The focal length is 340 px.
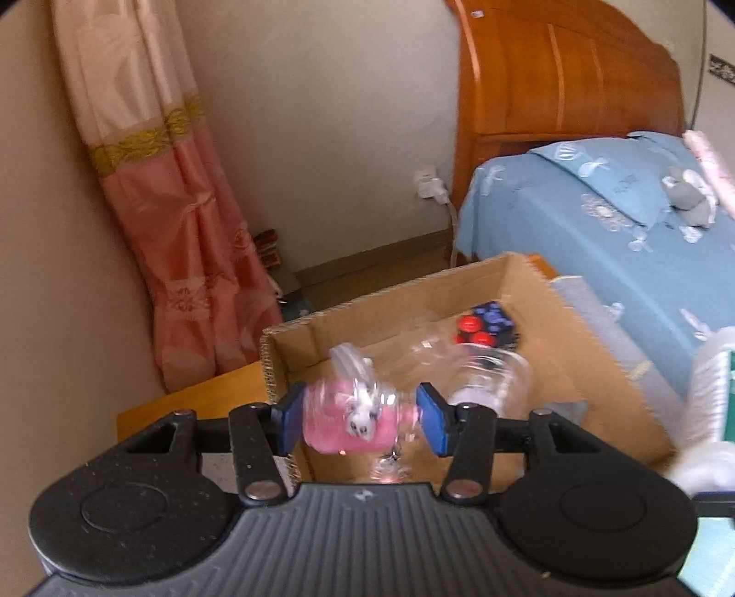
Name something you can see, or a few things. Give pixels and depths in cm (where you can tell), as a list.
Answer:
- pink toy [354, 420]
- box [597, 367]: 23.0 cm

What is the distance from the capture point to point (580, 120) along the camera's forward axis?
882mm

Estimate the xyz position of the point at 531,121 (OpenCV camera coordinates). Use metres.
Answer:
(0.504, -0.562, 0.827)

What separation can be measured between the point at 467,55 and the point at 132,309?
986mm

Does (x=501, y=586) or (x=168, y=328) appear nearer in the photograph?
(x=501, y=586)

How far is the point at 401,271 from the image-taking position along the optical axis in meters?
1.226

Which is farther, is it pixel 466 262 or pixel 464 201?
pixel 466 262

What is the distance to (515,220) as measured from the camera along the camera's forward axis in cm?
79.9

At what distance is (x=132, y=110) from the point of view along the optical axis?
36.1 centimetres

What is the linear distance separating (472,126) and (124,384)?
38.86 inches

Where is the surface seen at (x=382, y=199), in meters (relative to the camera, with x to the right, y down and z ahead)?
(0.061, -0.354, 1.079)

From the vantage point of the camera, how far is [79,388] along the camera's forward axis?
303 mm

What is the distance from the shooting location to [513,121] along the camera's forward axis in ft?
2.663

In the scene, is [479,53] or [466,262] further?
[466,262]

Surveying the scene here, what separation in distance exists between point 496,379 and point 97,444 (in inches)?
17.49

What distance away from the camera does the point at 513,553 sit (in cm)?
4.1

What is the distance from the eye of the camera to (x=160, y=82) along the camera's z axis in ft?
1.195

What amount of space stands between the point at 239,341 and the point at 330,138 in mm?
603
